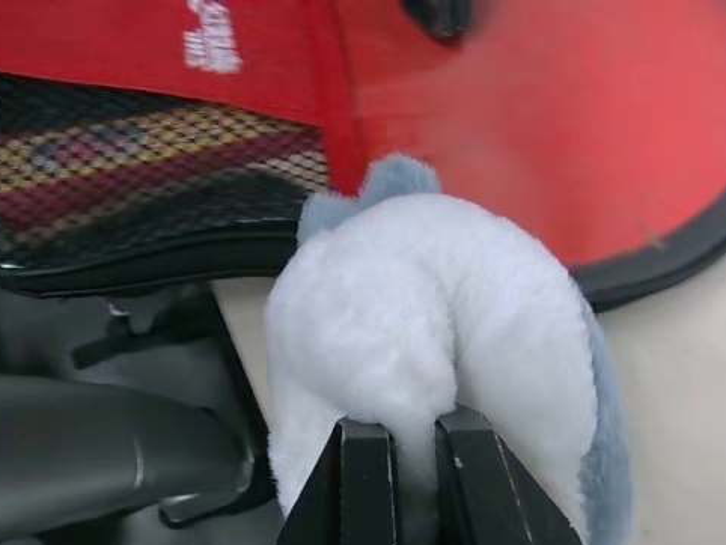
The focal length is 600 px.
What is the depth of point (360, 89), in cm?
19.8
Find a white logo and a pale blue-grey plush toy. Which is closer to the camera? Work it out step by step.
White logo: at (210, 44), depth ≈ 19.3 cm
Pale blue-grey plush toy: at (417, 304), depth ≈ 9.0 cm
Depths: 9.0 < 19.3
Answer: pale blue-grey plush toy
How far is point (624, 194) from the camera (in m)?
0.19
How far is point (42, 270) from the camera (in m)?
0.18
